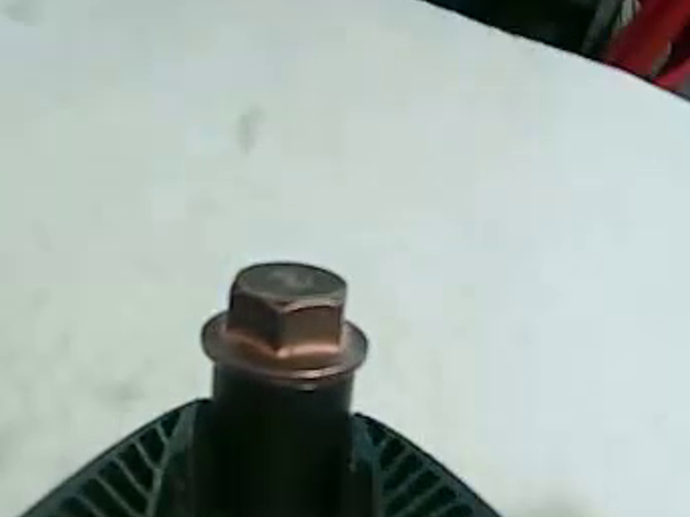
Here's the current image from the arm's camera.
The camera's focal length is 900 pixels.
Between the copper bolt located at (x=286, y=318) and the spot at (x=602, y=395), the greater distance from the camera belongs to the spot at (x=602, y=395).
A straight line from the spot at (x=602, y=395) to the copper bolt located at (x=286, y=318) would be 11.2 inches long.
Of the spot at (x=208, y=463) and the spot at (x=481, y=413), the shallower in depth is the spot at (x=208, y=463).
